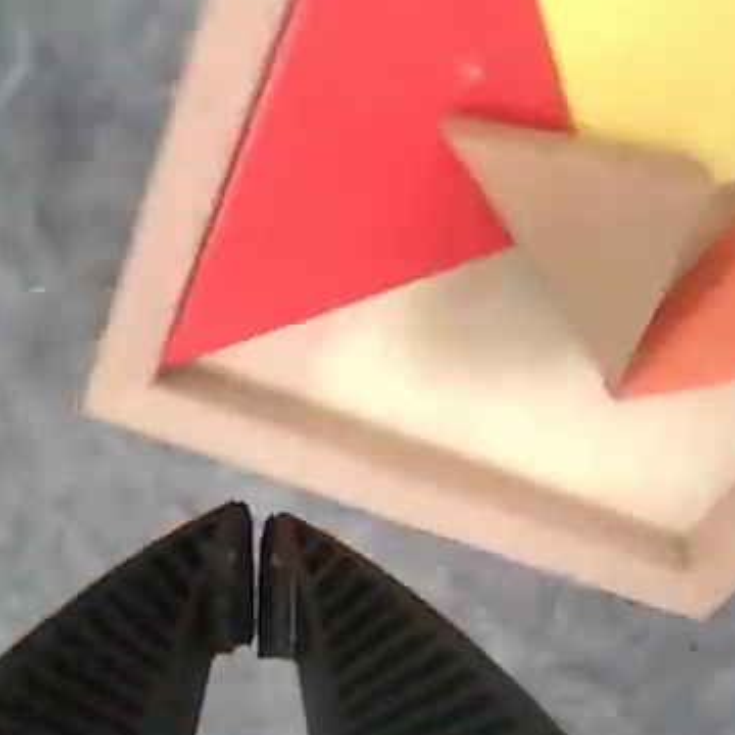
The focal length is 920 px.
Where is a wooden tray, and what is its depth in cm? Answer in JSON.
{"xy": [439, 405], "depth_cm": 15.8}
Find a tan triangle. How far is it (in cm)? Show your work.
Pixel: (607, 217)
Opposite edges: (456, 118), (675, 278)
Apparent span = sqrt((675 - 456)^2 + (278 - 118)^2) = 271 px
Actual span ≈ 3.9 cm
Distance from the camera = focal length * actual span / apparent span = 920 * 3.9 / 271 = 13.2 cm
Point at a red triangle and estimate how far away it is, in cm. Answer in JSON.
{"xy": [413, 31], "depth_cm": 11.7}
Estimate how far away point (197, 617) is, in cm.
10.6
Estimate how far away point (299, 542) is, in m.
0.125
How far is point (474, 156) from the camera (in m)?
0.123
